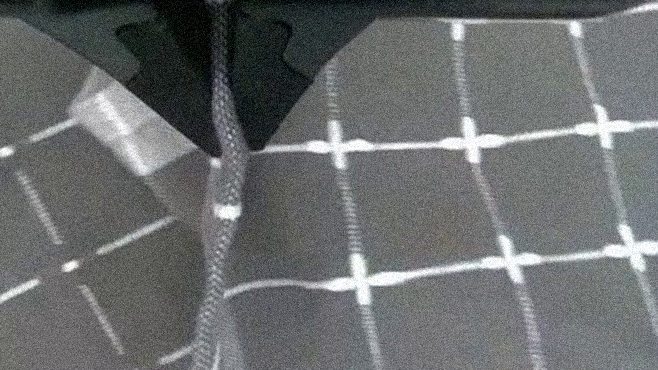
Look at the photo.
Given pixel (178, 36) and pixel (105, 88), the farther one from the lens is pixel (105, 88).
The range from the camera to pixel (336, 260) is 0.133 meters.
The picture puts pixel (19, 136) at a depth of 0.124 meters.
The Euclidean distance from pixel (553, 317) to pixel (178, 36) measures 0.115 meters.
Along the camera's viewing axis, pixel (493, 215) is 0.141 meters out.
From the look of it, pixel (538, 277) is 0.141 meters from the camera.
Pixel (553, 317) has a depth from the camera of 0.140 meters.
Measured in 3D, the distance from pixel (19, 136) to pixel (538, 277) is 0.128 meters.
